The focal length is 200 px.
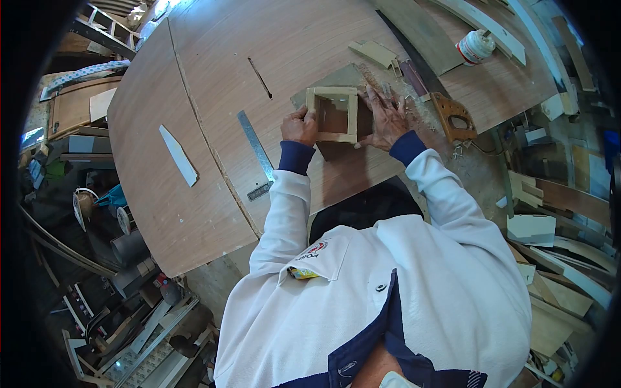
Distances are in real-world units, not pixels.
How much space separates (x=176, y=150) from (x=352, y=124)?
629 mm

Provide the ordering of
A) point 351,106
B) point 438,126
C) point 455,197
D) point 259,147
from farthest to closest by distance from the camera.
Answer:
1. point 259,147
2. point 438,126
3. point 351,106
4. point 455,197

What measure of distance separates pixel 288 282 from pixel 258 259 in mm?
92

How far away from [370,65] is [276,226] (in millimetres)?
455

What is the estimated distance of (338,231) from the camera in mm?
348

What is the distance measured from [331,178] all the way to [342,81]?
25.4cm

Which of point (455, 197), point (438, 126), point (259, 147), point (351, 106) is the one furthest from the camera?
point (259, 147)

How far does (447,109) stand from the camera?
39.1 centimetres

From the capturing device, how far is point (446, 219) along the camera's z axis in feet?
1.046

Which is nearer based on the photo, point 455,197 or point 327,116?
point 455,197

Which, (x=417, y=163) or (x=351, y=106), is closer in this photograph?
(x=417, y=163)

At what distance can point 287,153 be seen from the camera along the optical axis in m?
0.350

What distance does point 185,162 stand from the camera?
0.585 metres

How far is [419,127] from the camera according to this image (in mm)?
447

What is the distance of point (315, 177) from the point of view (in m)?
0.530

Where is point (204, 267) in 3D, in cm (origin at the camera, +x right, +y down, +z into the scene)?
(-127.2, 72.2, 180.8)

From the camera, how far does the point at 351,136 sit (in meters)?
0.396

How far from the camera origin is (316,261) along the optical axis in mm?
263

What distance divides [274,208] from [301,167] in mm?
93

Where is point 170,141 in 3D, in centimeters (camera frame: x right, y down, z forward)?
(-57.3, -22.7, 57.3)

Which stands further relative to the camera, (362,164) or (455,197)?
(362,164)

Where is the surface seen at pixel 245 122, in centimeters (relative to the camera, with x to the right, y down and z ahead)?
(-22.1, -22.8, 51.7)

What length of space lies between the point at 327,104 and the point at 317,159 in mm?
150
